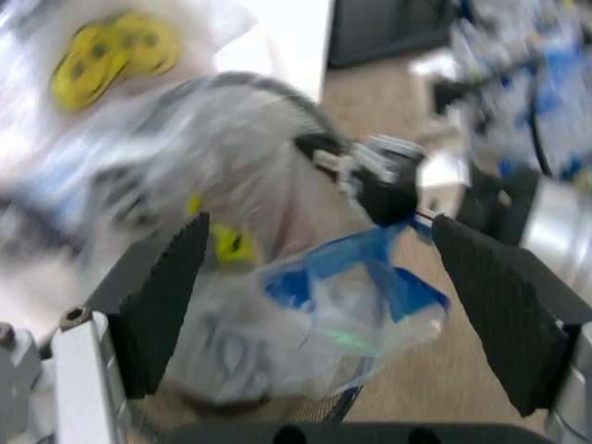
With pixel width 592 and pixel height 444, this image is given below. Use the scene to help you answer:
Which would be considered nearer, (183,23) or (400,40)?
(183,23)

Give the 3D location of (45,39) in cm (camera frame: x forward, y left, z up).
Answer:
(29.4, 24.3, 14.0)

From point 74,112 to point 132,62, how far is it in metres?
0.089

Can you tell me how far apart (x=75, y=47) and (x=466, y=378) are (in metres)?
0.726

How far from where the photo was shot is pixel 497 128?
84.9cm

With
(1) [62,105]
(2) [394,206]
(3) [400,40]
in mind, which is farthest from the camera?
(3) [400,40]

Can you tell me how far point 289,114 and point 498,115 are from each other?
32.61 inches

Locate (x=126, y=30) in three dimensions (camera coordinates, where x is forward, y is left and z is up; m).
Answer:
(0.363, 0.202, 0.181)

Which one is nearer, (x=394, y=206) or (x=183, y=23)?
(x=394, y=206)

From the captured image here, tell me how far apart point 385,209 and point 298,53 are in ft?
1.736

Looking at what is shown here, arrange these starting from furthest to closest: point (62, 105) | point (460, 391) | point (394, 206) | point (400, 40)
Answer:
point (400, 40), point (460, 391), point (62, 105), point (394, 206)

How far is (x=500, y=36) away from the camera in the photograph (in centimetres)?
116.8

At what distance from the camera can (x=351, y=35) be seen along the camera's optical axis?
1109mm

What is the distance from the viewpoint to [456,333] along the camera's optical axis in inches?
24.59

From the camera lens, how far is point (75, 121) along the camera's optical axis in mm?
339

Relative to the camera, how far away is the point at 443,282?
0.674 meters

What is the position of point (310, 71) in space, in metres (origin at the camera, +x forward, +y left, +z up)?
(0.745, -0.044, 0.291)

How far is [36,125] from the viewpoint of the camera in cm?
31.2

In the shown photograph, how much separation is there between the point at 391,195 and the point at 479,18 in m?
1.277

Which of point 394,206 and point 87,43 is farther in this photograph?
point 87,43

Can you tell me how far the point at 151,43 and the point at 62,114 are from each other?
118 mm

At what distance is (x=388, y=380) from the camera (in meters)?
0.573

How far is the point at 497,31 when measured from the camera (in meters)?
1.163
